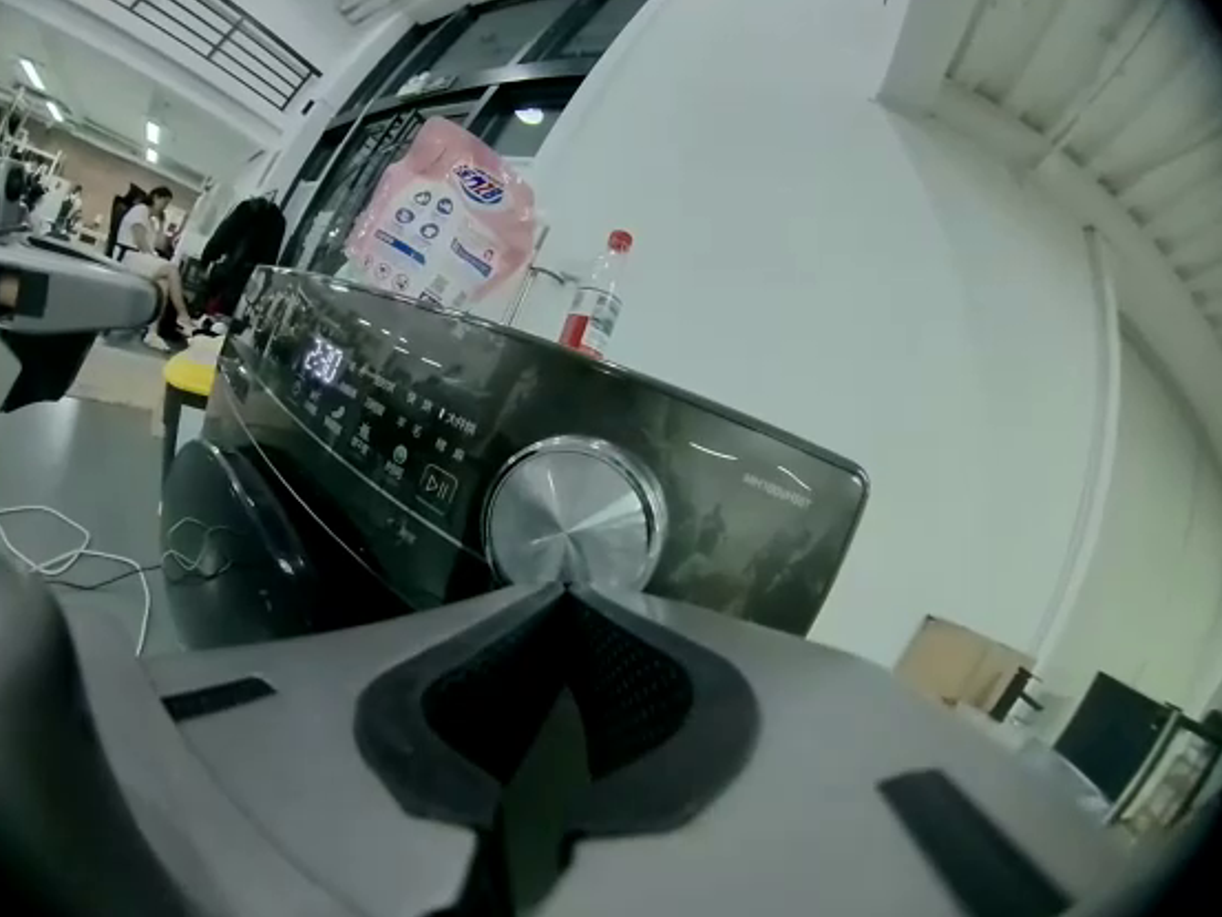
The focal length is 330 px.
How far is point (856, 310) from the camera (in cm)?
73.3
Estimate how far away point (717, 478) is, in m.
0.119
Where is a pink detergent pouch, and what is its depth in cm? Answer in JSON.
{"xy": [447, 224], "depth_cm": 35.0}
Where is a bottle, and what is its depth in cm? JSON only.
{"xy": [595, 310], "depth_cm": 40.4}
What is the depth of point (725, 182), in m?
0.860
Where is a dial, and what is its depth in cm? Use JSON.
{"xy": [575, 511], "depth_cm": 11.1}
